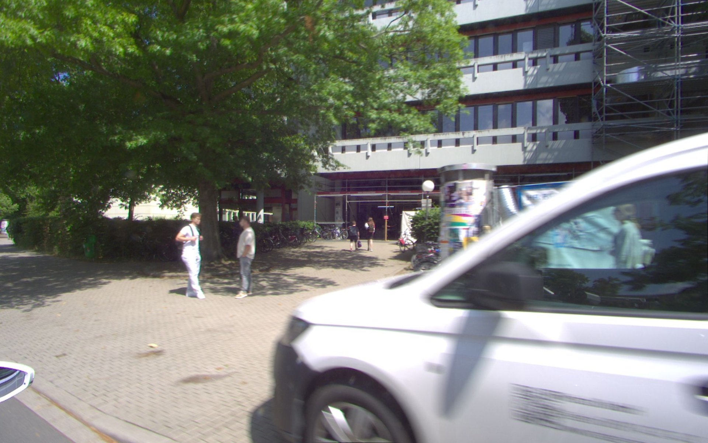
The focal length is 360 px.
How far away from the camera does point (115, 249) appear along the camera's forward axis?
639 inches

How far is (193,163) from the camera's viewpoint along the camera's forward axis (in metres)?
10.4

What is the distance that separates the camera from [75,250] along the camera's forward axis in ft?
59.4

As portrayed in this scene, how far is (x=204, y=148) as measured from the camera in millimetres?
11287

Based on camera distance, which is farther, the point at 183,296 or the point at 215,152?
the point at 215,152

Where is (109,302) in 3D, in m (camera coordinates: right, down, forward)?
(-4.86, 1.41, 7.17)

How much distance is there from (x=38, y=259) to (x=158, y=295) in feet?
39.9

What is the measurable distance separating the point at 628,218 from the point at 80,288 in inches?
415

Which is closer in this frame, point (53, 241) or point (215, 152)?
point (215, 152)

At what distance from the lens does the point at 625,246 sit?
1.36 meters

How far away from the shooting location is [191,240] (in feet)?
25.5

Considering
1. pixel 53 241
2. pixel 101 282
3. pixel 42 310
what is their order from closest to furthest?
1. pixel 42 310
2. pixel 101 282
3. pixel 53 241

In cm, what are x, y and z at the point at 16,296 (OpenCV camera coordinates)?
(-732, 141, 784)

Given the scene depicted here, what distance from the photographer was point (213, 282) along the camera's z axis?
944 centimetres

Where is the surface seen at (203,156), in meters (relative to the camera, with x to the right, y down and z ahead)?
(-4.48, -2.05, 10.76)

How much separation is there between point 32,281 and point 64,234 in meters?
10.8

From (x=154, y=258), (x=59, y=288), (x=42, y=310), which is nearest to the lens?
(x=42, y=310)

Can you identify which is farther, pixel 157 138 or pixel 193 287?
pixel 157 138

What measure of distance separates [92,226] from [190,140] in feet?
32.5

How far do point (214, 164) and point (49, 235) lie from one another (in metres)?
17.1

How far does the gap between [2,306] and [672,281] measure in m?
9.94

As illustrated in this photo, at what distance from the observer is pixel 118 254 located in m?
16.8

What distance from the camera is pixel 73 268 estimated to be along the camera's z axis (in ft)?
39.8
